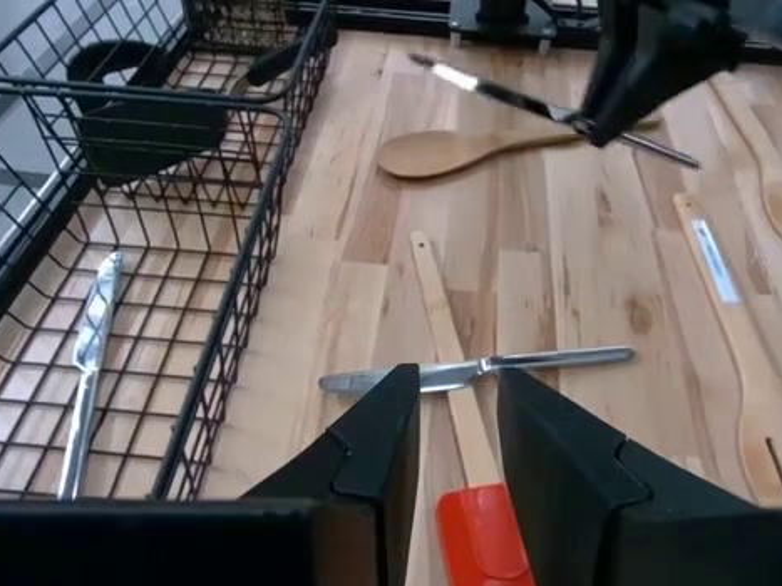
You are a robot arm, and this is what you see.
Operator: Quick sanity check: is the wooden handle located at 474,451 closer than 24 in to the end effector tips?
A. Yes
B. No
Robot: A
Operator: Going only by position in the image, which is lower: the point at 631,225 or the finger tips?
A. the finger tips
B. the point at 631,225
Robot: A
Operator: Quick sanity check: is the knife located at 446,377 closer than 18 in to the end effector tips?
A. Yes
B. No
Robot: A
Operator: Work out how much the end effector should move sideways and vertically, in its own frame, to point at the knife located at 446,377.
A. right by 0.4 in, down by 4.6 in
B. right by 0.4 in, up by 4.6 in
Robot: A
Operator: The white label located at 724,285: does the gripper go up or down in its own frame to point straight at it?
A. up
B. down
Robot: B
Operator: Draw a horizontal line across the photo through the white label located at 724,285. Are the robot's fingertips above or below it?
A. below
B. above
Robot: A
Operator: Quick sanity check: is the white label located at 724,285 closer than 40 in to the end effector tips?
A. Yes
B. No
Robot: A
